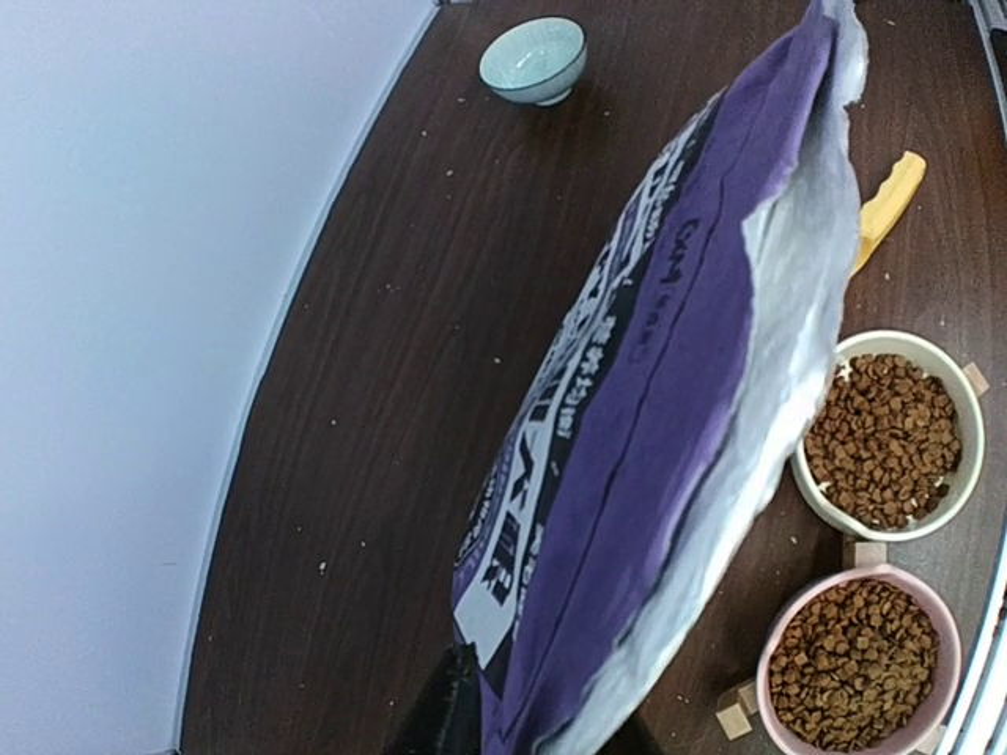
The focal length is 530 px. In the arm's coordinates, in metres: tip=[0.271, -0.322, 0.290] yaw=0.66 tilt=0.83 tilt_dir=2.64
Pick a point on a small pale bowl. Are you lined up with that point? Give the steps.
Small pale bowl: pixel (774, 730)
Where the gripper would land, going straight down: (688, 588)
Offset right in the picture ≈ 0.058 m
Offset up in the picture ≈ -0.087 m
Picture right, in the arm's axes = (cos(yaw), sin(yaw)) = (cos(0.66), sin(0.66)) = (0.790, 0.613)
Picture up, in the arm's axes = (-sin(yaw), cos(yaw)) = (-0.613, 0.790)
Move = offset right × picture right + offset up × picture up = 0.058 × (0.790, 0.613) + (-0.087) × (-0.613, 0.790) = (0.099, -0.033) m
New position = tip + move = (0.271, -0.322) + (0.099, -0.033) = (0.370, -0.355) m
Distance to move = √(0.099² + (-0.033)²) = 0.104 m
Lined up (within 0.02 m)? 0.104 ≥ 0.02, so no
